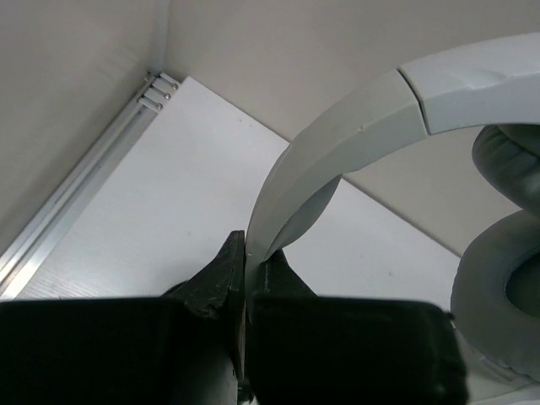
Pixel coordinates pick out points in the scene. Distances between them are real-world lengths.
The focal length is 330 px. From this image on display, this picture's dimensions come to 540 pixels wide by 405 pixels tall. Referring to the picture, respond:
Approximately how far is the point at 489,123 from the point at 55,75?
17.12 inches

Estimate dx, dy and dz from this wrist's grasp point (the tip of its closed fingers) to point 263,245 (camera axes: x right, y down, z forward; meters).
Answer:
(0.004, -0.004, -0.043)

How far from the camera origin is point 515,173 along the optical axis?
3.67 inches

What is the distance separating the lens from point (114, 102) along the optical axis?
0.572 meters

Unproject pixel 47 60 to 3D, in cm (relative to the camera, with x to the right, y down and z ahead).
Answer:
(-23.4, -15.3, 34.6)

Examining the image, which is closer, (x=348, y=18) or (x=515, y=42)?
(x=515, y=42)

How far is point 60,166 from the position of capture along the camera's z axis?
0.509 metres

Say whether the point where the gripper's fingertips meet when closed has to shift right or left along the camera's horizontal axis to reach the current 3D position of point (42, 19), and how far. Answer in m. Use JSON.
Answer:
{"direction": "left", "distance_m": 0.207}

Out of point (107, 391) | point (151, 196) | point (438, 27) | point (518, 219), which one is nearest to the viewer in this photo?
point (107, 391)

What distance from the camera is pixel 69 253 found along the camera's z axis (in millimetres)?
474

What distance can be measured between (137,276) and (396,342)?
52.6 centimetres

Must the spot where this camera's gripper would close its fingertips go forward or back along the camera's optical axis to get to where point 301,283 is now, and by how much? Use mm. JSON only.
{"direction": "back", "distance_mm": 58}

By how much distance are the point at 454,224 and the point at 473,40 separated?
0.430 meters

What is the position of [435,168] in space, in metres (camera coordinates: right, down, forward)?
(0.311, -0.070, 0.618)

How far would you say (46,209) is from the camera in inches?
19.61

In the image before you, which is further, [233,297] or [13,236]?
[13,236]

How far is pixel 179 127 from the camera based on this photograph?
61.2 centimetres

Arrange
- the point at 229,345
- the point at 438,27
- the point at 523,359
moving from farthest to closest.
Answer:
the point at 438,27, the point at 523,359, the point at 229,345

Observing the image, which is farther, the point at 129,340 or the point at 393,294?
the point at 393,294

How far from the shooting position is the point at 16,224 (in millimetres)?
468

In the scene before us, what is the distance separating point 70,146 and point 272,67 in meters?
0.350

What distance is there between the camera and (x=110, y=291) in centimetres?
48.0

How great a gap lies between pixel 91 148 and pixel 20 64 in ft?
0.868

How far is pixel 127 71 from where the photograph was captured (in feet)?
1.817

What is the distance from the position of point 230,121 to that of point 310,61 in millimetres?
205

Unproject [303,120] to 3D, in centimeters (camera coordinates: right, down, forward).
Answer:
(6.5, -16.6, 64.5)

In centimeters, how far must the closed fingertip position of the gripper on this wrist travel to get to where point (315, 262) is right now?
51.4
